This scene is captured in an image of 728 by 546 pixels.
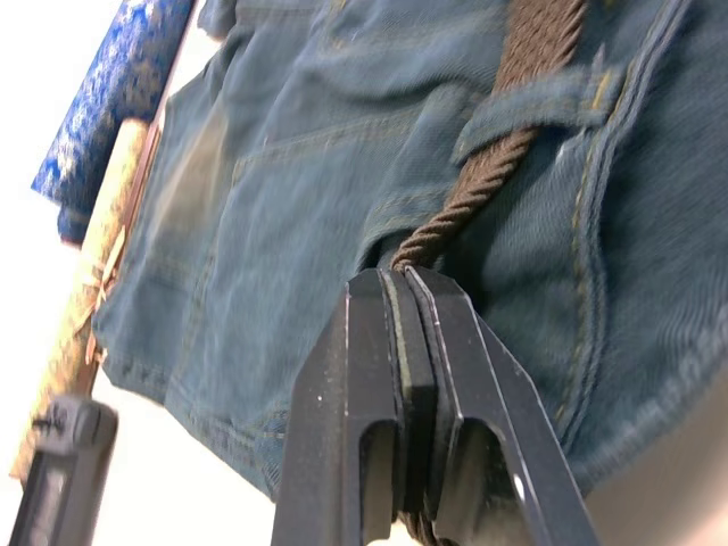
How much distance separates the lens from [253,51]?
0.31 metres

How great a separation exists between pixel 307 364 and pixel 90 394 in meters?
0.49

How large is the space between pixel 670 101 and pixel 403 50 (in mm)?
113

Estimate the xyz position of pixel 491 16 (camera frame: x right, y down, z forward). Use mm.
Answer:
(41, -81, 142)

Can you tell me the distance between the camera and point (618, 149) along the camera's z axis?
90 mm

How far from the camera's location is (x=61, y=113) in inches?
21.14

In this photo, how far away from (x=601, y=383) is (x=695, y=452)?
0.02 metres

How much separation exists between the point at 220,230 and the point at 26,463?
36.2cm

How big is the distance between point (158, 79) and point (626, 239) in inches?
23.47

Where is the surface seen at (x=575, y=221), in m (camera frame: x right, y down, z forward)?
(0.042, -0.010, 0.088)

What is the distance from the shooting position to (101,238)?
1.575ft

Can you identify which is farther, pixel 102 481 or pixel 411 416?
pixel 102 481

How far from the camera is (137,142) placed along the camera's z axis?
1.646 ft

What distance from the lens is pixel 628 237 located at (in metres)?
0.09

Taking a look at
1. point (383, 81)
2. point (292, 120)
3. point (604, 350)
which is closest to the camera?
point (604, 350)

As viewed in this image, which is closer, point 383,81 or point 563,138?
point 563,138

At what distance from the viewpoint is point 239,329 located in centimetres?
23.1

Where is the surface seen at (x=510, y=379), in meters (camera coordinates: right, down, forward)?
(0.020, 0.015, 0.061)

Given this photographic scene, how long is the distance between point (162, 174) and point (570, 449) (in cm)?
45.2

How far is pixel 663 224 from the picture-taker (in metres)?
0.09

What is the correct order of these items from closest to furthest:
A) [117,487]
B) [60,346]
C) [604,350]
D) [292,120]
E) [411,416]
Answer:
[411,416]
[604,350]
[292,120]
[117,487]
[60,346]

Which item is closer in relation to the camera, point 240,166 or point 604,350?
point 604,350

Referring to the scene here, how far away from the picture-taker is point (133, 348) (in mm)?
314
